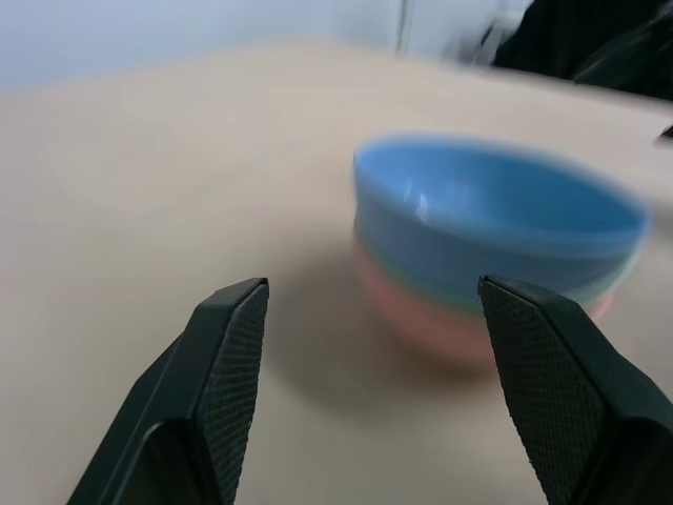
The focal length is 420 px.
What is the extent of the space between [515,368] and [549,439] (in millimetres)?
16

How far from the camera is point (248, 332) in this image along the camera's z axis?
82 millimetres

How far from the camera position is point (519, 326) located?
81 millimetres

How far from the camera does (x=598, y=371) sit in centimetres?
6.1

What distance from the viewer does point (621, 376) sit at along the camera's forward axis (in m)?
0.061

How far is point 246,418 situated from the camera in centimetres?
7.7

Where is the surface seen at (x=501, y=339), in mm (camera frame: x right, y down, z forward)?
(36, 19, 91)

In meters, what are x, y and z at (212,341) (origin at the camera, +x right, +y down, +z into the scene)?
(-0.020, 0.014, 0.068)

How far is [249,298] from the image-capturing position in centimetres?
8.6

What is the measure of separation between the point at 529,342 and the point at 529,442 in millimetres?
18

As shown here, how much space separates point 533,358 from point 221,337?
56 mm

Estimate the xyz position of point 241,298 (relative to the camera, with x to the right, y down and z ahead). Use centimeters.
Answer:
(-1.9, 0.9, 8.4)

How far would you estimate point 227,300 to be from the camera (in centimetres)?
8.2

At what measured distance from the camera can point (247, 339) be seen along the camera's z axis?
0.081m

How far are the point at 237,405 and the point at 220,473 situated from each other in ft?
0.037

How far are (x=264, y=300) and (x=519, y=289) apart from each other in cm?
5.7

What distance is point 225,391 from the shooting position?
67mm
